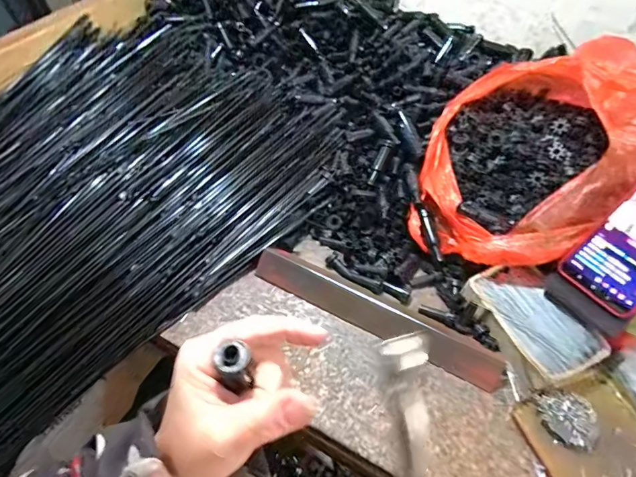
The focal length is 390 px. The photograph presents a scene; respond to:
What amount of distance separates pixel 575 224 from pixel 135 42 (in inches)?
24.29

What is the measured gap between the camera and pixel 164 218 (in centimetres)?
46.4

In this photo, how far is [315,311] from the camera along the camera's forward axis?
452 mm

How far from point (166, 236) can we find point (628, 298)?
0.488 meters

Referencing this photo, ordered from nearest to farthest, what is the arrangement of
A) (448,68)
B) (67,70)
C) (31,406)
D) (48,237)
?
(31,406), (48,237), (67,70), (448,68)

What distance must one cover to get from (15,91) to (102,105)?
0.136 metres

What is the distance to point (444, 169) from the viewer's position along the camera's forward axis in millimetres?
467

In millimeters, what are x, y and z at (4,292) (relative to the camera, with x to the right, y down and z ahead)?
(-330, 57, 403)

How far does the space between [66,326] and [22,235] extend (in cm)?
11.9

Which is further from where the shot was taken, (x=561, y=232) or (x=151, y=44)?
(x=151, y=44)

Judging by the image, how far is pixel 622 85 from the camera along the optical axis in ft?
1.317

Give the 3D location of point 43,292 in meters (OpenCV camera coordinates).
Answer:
(-0.292, 0.058, 0.408)

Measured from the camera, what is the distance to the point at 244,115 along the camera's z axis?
0.527m

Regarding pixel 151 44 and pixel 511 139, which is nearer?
pixel 511 139

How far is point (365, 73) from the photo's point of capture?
0.646 metres

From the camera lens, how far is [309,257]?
495 millimetres

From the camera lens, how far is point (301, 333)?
221 millimetres

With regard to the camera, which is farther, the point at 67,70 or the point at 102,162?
the point at 67,70

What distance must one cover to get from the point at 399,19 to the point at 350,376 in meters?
0.593

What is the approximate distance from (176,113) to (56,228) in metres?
0.209

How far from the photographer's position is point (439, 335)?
0.430 metres

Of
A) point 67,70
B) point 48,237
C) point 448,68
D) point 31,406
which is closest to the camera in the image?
point 31,406

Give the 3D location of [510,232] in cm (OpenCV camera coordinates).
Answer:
(20.3, -0.7, 41.5)
